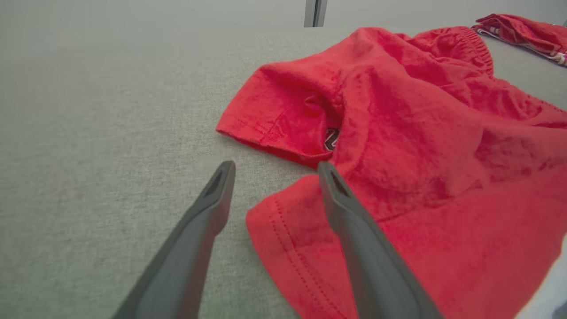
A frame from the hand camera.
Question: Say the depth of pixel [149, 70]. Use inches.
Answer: About 9.9 in.

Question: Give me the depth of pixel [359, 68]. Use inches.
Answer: About 5.6 in.

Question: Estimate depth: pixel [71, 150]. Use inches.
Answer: About 6.4 in.

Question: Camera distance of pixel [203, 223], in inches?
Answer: About 2.8 in.

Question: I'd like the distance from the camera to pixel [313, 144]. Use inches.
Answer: About 6.1 in.

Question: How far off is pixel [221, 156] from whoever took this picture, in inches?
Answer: About 6.4 in.

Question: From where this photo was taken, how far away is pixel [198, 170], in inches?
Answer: About 6.1 in.

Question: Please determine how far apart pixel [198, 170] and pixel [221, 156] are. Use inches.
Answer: About 0.7 in.

